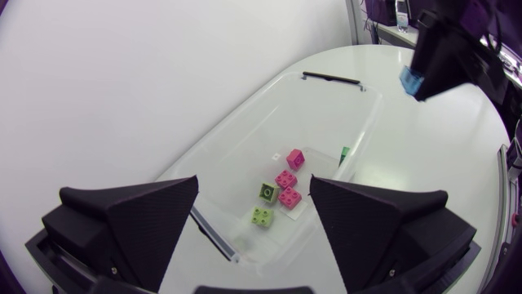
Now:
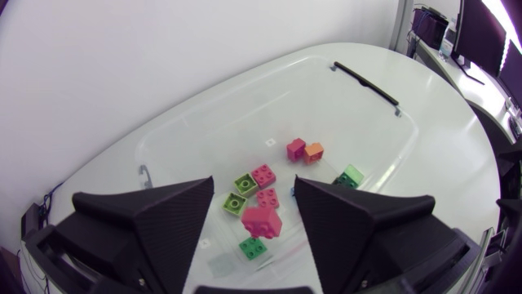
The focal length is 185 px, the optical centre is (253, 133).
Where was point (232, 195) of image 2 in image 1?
[257, 209]
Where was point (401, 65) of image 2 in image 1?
[369, 54]
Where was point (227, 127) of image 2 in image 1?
[238, 148]
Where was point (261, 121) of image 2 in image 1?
[262, 137]
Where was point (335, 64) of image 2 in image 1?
[304, 73]
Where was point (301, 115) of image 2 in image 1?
[293, 125]
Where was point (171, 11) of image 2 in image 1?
[161, 72]
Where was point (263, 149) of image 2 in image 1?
[271, 161]
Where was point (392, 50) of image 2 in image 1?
[356, 44]
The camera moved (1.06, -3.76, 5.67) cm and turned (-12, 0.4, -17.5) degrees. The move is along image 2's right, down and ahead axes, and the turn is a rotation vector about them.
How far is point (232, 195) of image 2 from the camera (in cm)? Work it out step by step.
Match in image 1: (257, 209)
Lens distortion: too large to triangulate
Estimated depth: about 29.7 cm
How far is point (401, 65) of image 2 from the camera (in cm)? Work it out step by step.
Match in image 1: (369, 54)
Lens distortion: too large to triangulate
Estimated depth: about 52.2 cm
